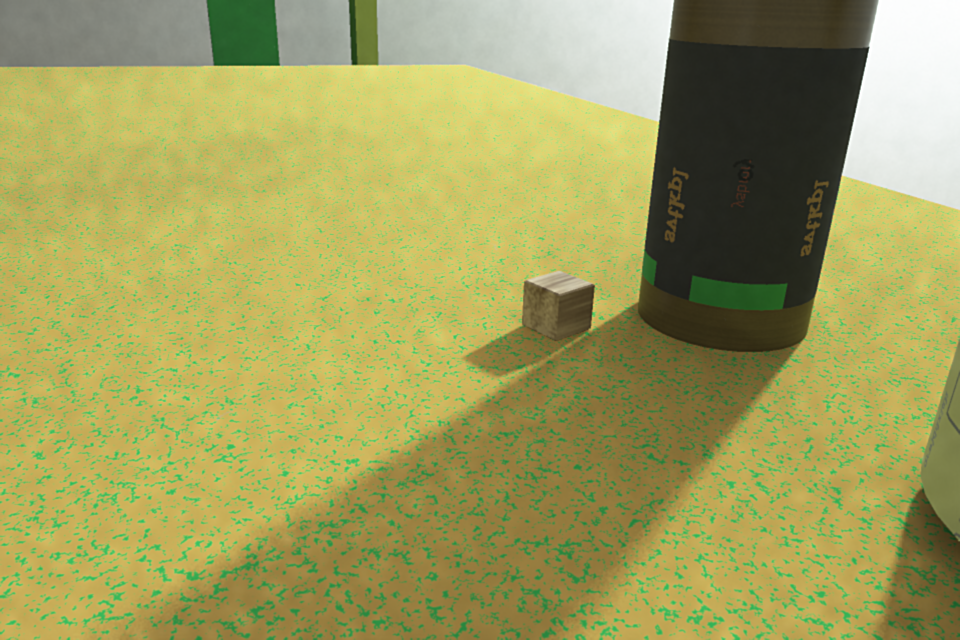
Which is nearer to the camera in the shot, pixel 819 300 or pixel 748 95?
pixel 748 95

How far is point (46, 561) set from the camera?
0.15 m

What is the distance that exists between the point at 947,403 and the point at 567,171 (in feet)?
1.16

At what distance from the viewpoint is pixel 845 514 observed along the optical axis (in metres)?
0.17

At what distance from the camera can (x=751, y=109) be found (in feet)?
0.71

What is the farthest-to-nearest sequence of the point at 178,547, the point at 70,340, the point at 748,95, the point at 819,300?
1. the point at 819,300
2. the point at 70,340
3. the point at 748,95
4. the point at 178,547

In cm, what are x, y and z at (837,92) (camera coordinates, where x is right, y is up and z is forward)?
(10.3, 6.6, 21.6)

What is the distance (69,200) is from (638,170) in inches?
13.51

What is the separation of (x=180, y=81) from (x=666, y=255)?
2.735 feet

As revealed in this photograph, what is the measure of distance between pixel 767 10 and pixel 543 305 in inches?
4.27

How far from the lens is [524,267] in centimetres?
31.7

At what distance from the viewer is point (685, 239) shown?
9.48 inches

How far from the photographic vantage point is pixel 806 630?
13.7 centimetres

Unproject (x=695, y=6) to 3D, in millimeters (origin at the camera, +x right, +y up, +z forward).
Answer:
(63, 92, 220)

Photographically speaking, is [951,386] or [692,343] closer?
[951,386]

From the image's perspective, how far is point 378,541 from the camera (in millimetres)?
157

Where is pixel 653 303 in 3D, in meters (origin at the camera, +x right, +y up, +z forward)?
(0.060, 0.006, 0.259)

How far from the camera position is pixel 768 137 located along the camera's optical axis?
218 mm

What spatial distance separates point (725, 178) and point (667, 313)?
5.0cm

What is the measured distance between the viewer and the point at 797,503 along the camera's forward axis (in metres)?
0.17

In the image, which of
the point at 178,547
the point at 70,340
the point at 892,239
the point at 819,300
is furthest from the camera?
the point at 892,239

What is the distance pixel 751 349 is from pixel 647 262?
0.05m
